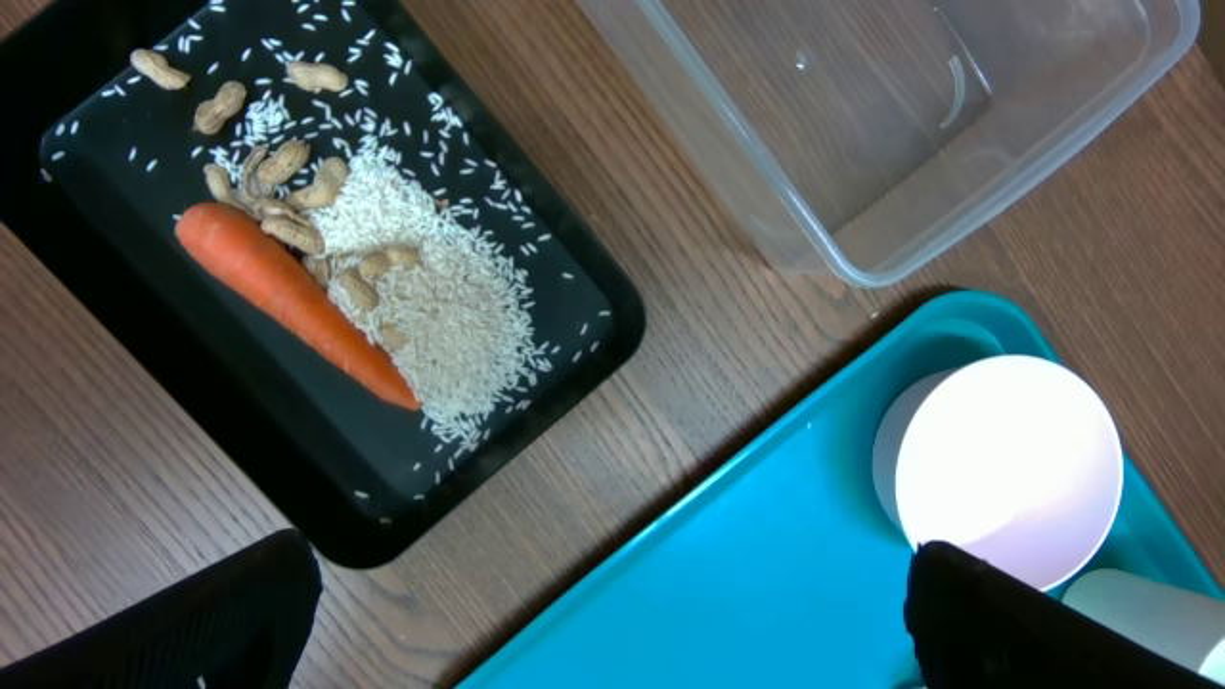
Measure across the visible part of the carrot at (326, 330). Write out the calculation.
Physical size ≈ 13.4 cm
Endpoints: (189, 209), (414, 409)
Apparent size = √((414 - 189)² + (409 - 209)²) = 301 px
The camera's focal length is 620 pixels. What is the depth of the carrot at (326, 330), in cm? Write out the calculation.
Depth = focal length × physical size / apparent size = 620 × 13.4 / 301 = 27.6 cm
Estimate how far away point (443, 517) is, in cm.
30.8
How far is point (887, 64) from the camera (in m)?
0.333
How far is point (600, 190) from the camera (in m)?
0.322
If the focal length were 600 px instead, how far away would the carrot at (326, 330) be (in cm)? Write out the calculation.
Depth = focal length × physical size / apparent size = 600 × 13.4 / 301 = 26.7 cm
